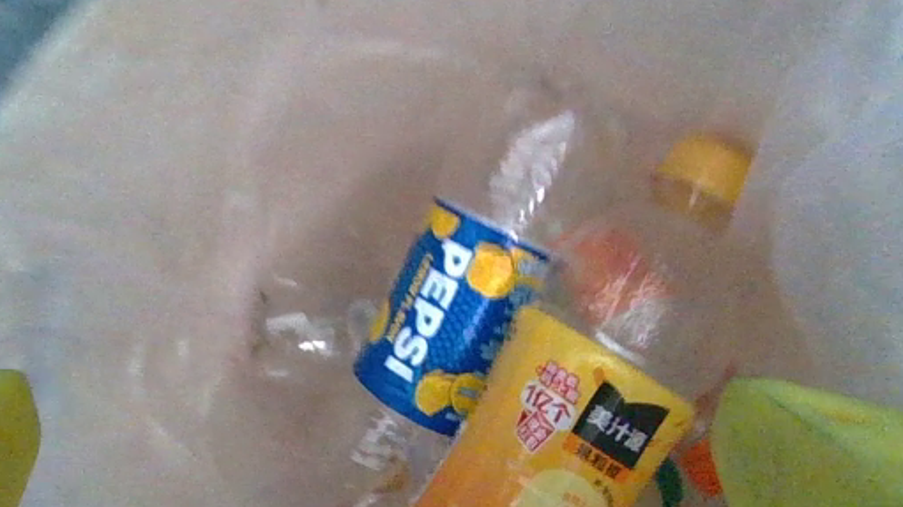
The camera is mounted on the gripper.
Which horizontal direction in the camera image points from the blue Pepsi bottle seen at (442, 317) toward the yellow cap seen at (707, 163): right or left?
right
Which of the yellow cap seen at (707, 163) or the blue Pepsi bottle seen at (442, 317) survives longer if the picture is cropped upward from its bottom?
the yellow cap
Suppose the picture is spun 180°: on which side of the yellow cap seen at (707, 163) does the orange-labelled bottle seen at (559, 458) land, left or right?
right
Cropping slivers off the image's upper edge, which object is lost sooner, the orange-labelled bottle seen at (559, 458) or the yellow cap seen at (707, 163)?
the yellow cap
